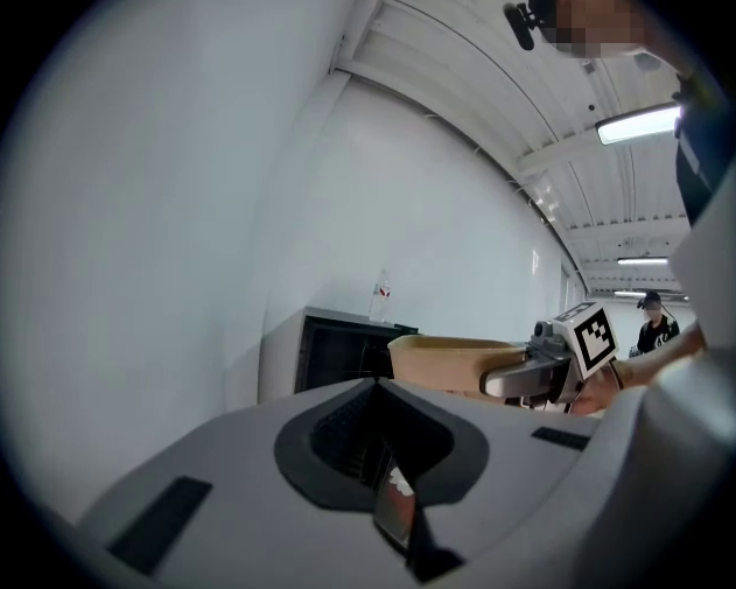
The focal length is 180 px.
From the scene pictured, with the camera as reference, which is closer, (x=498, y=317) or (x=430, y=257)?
(x=430, y=257)

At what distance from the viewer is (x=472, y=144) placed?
121.2 centimetres

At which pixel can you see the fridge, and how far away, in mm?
(335, 348), 804 mm

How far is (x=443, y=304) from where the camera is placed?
3.802 feet

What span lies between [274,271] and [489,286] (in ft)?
5.251

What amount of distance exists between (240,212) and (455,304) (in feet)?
4.540

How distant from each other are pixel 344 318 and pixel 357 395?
1.702 feet

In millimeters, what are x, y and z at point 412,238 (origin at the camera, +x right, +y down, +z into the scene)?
(273, -347, 1037)

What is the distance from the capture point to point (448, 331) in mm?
1191

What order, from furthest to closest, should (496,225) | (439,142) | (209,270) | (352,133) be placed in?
(496,225)
(439,142)
(352,133)
(209,270)

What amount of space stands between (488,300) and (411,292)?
837mm

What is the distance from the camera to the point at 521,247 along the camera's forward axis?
157.1 centimetres

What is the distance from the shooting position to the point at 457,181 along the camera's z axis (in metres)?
1.170

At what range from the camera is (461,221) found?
3.901 ft

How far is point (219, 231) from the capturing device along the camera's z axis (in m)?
0.591

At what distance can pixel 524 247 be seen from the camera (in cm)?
159.7

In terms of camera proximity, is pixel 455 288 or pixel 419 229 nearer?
pixel 419 229

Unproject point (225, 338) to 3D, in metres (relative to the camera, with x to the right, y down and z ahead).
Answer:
(-0.617, 0.192, 0.632)

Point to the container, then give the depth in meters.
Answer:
(456, 362), 0.169 meters
